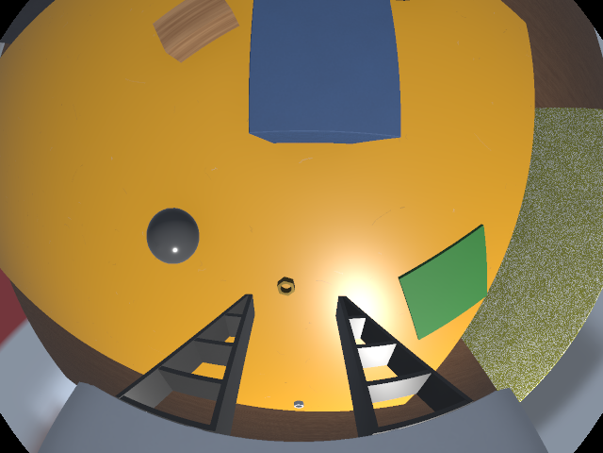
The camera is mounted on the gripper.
Estimate how far the ball seen at [172, 236] lies from the nut seen at [285, 290] in the physical scene. Answer in cm.
=> 9.6 centimetres.
the depth at the ball seen at [172, 236]? Answer in cm.
=> 12.2 centimetres.
How far apart, point to point, are pixel [175, 38] and the block seen at [323, 72]? Answer in cm.
=> 12.0 centimetres.
